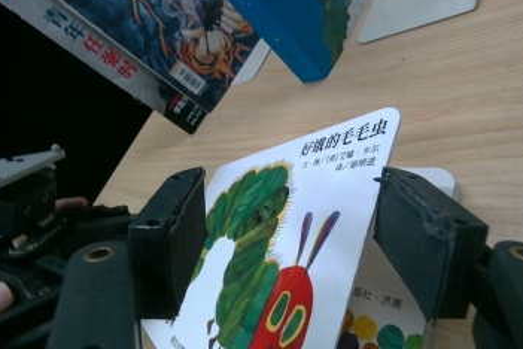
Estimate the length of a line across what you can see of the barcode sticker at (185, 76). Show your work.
Real span ≈ 3.9 cm
Edges: (173, 66), (201, 88)
Span in pixels = √((201 − 173)² + (88 − 66)²) = 36 px
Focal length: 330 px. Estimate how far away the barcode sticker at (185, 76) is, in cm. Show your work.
Depth = focal length × real span ÷ span in pixels = 330 × 3.9 ÷ 36 = 35.8 cm
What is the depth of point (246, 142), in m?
0.291
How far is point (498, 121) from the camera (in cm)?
14.6
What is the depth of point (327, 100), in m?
0.242
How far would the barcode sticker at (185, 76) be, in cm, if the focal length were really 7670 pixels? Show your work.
Depth = focal length × real span ÷ span in pixels = 7670 × 3.9 ÷ 36 = 830.9 cm
